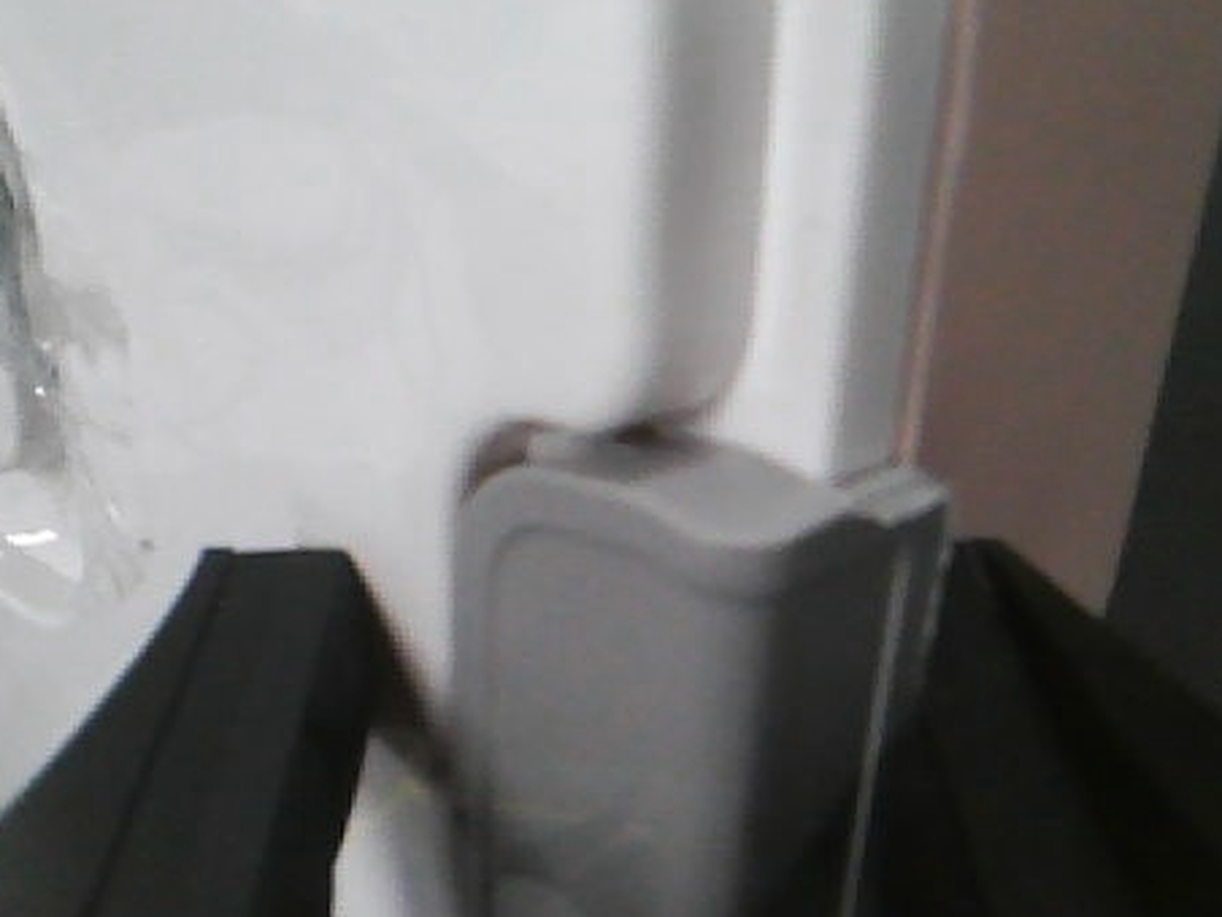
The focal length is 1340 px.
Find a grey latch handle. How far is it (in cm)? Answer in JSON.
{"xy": [669, 672], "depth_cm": 8.2}
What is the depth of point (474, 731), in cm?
10.0
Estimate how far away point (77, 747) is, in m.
0.082
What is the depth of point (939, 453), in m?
0.090
